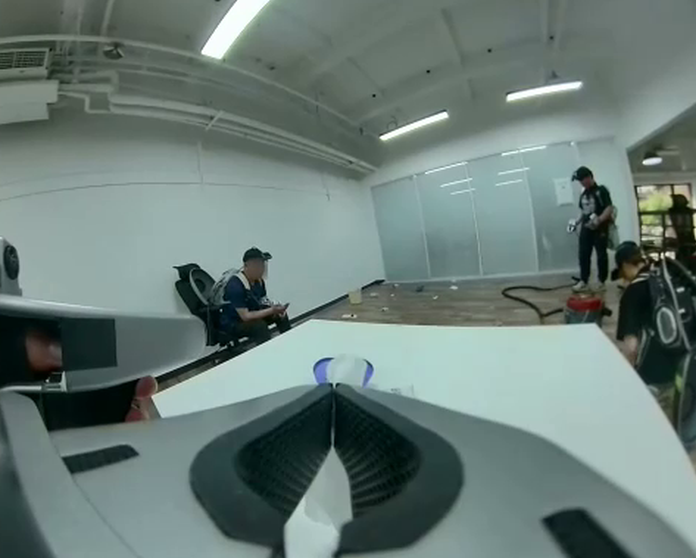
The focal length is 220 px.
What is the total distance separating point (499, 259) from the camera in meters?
3.681

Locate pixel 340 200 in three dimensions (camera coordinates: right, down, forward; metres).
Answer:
(-0.136, -1.539, 4.234)

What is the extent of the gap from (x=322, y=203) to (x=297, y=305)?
6.163 ft

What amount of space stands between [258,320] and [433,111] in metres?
4.777

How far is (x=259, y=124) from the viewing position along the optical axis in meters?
2.239

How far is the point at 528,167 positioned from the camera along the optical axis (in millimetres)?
3063

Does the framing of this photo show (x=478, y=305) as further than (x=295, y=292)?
No

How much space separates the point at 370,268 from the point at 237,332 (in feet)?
11.239

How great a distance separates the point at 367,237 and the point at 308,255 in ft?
5.742

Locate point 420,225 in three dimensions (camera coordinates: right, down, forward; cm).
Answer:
(148.3, -108.3, 440.6)

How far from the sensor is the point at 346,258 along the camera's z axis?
4.189m

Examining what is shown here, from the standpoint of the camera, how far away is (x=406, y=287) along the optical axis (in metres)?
4.236

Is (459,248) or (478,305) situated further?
(459,248)

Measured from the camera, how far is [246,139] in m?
2.684

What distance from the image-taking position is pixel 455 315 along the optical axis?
2439 mm

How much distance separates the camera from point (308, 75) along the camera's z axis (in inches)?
97.05

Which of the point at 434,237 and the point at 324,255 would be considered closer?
the point at 324,255
